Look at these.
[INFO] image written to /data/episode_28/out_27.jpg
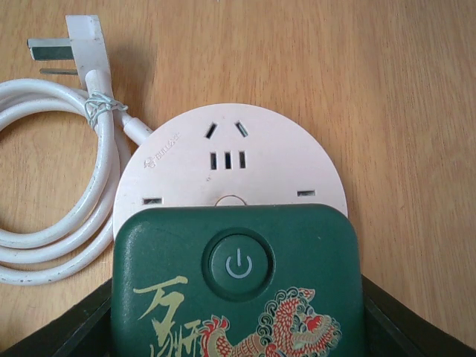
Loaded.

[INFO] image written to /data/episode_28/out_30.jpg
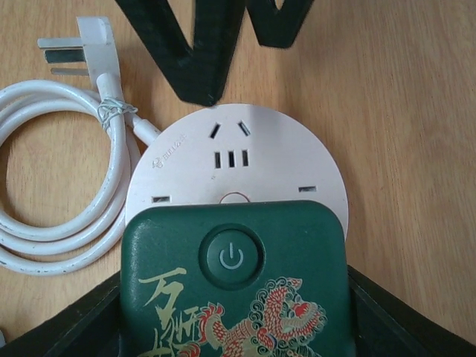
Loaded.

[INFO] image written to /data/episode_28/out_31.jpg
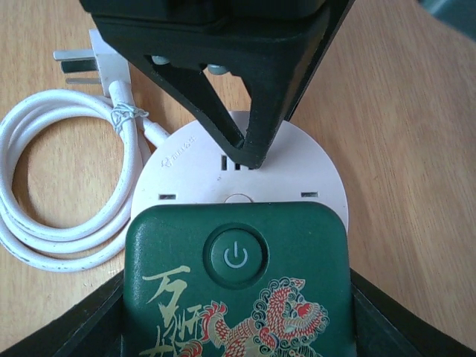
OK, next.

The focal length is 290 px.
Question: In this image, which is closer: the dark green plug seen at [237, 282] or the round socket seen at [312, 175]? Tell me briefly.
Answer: The closer one is the dark green plug.

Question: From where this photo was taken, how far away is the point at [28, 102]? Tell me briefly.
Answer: 17.0 centimeters, roughly.

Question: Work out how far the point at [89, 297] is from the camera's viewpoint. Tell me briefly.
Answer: Approximately 7.0 centimeters.

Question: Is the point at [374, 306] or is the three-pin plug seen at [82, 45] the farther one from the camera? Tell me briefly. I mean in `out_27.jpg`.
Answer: The three-pin plug seen at [82, 45] is more distant.

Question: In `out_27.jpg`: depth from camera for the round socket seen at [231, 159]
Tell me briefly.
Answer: Roughly 12.8 centimeters from the viewpoint.

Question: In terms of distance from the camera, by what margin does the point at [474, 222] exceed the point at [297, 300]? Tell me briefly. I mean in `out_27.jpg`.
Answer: Looks like 8.9 centimeters.

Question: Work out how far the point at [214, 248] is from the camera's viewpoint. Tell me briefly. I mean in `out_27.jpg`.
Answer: It's about 6.3 centimeters away.

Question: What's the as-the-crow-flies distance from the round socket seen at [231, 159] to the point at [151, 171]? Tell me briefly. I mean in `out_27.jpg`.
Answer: Looks like 3.5 centimeters.

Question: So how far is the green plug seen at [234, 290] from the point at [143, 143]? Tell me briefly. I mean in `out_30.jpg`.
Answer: My estimate is 12.3 centimeters.

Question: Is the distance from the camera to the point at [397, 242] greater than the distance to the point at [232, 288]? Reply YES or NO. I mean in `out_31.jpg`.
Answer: YES

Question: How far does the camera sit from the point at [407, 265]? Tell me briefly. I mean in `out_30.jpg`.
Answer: It's 14.9 centimeters away.

